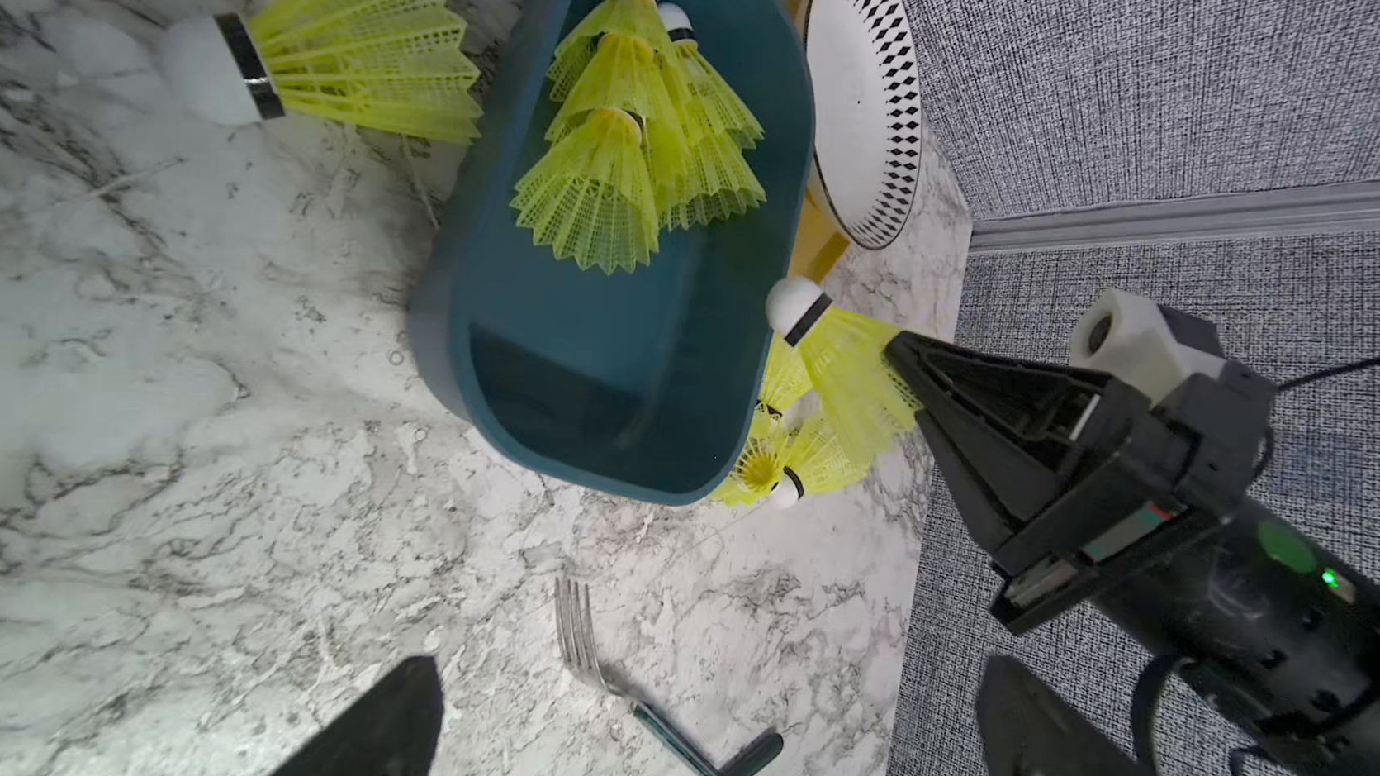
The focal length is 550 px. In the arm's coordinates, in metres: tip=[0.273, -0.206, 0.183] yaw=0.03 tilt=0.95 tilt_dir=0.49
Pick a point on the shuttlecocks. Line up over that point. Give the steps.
Shuttlecocks: pixel (355, 45)
Where the gripper would land: (333, 486)
Offset right in the image ≈ 0.001 m
Offset up in the image ≈ 0.133 m
Image right, in the arm's axes = (cos(yaw), sin(yaw)) = (cos(0.03), sin(0.03)) = (1.000, 0.030)
Image up, in the arm's axes = (-sin(yaw), cos(yaw)) = (-0.030, 1.000)
Move = offset right · image right + offset up · image up = 0.001 · (1.000, 0.030) + 0.133 · (-0.030, 1.000) = (-0.003, 0.133) m
Goal = tip + move = (0.273, -0.206) + (-0.003, 0.133) = (0.270, -0.073) m
Length of the move = √((-0.003)² + 0.133²) = 0.133 m
Lined up already (within 0.02 m)? 0.133 ≥ 0.02, so no
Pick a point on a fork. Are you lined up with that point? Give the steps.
Fork: pixel (580, 635)
Where the gripper would land: (333, 486)
Offset right in the image ≈ 0.106 m
Offset up in the image ≈ -0.098 m
Image right, in the arm's axes = (cos(yaw), sin(yaw)) = (cos(0.03), sin(0.03)) = (1.000, 0.030)
Image up, in the arm's axes = (-sin(yaw), cos(yaw)) = (-0.030, 1.000)
Move = offset right · image right + offset up · image up = 0.106 · (1.000, 0.030) + (-0.098) · (-0.030, 1.000) = (0.109, -0.095) m
Goal = tip + move = (0.273, -0.206) + (0.109, -0.095) = (0.382, -0.301) m
Length of the move = √(0.109² + (-0.095)²) = 0.145 m
Lined up (within 0.02 m)? 0.145 ≥ 0.02, so no
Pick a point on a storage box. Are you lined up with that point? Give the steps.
Storage box: pixel (627, 342)
Where the gripper would land: (333, 486)
Offset right in the image ≈ 0.142 m
Offset up in the image ≈ 0.043 m
Image right, in the arm's axes = (cos(yaw), sin(yaw)) = (cos(0.03), sin(0.03)) = (1.000, 0.030)
Image up, in the arm's axes = (-sin(yaw), cos(yaw)) = (-0.030, 1.000)
Move = offset right · image right + offset up · image up = 0.142 · (1.000, 0.030) + 0.043 · (-0.030, 1.000) = (0.141, 0.047) m
Goal = tip + move = (0.273, -0.206) + (0.141, 0.047) = (0.414, -0.159) m
Length of the move = √(0.141² + 0.047²) = 0.149 m
Lined up (within 0.02 m)? 0.149 ≥ 0.02, so no
